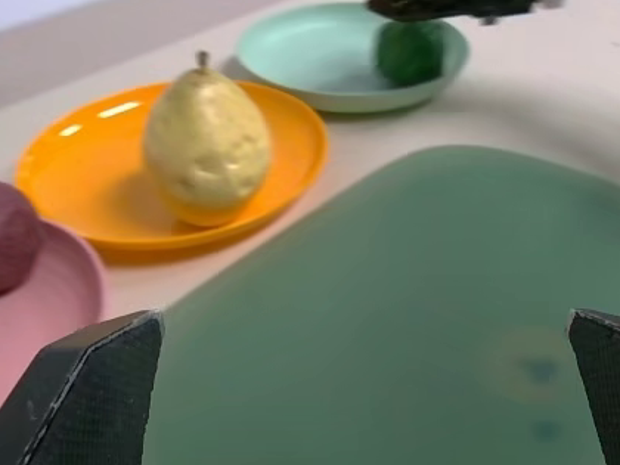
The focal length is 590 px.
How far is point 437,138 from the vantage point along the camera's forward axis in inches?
16.36

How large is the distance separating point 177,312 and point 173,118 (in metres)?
0.099

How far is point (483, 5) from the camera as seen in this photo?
37.4cm

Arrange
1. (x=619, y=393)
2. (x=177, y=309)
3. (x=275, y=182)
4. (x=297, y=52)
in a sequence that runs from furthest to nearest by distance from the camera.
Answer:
(x=297, y=52) → (x=275, y=182) → (x=177, y=309) → (x=619, y=393)

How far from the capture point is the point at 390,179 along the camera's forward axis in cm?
37.4

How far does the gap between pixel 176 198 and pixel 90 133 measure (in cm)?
15.3

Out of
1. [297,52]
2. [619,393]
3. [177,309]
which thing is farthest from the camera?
[297,52]

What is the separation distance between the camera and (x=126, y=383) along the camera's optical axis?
0.268ft

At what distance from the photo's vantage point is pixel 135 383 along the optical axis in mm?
86

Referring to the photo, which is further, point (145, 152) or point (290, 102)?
point (290, 102)

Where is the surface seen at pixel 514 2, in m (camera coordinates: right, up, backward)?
(0.124, 0.140, -0.363)

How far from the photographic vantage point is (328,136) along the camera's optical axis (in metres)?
0.428

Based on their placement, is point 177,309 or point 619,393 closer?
point 619,393

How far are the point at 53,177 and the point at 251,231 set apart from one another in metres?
0.143

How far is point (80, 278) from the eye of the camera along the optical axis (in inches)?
11.72

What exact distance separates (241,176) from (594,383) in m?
0.242

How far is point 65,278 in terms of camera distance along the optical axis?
302 millimetres

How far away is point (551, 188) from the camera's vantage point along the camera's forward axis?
355 mm

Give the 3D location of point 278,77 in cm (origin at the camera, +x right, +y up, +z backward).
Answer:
(-2.7, 13.0, -50.4)

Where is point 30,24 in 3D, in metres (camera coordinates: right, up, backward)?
(-0.317, 0.236, -0.679)

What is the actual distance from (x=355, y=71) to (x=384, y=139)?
113 millimetres

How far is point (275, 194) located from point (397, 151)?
0.097m

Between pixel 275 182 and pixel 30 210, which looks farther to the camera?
pixel 275 182
